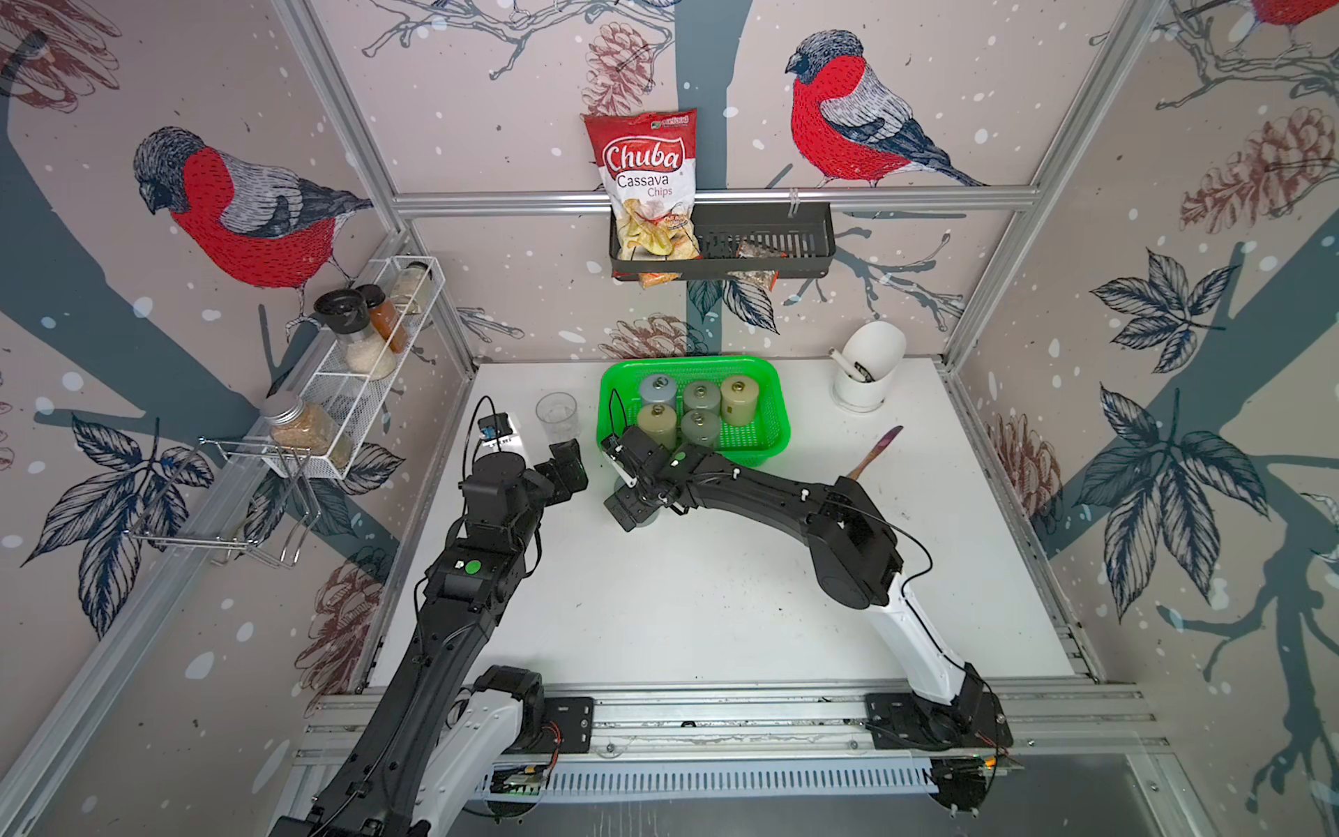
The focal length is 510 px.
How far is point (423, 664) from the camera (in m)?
0.459
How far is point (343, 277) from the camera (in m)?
0.852
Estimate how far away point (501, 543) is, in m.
0.560
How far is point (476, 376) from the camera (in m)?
1.220
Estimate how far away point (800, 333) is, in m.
1.238
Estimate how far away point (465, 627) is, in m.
0.485
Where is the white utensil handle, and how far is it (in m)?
(851, 370), 1.061 m
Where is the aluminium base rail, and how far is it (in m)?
(727, 722), 0.757 m
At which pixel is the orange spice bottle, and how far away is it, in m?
(383, 315), 0.763 m
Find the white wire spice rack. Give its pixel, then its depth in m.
(318, 429), 0.623 m
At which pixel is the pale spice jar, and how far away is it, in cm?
(408, 282), 87.5 cm
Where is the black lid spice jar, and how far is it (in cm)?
(346, 312), 68.9 cm
